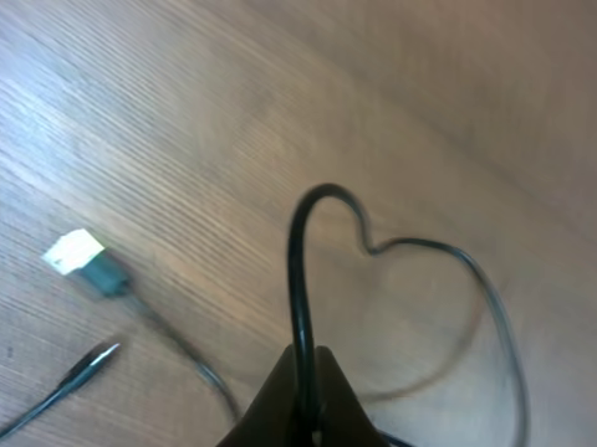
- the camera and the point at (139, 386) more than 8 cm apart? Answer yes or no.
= yes
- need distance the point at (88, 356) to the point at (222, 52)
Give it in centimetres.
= 14.8
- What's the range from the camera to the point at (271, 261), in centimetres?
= 19.3
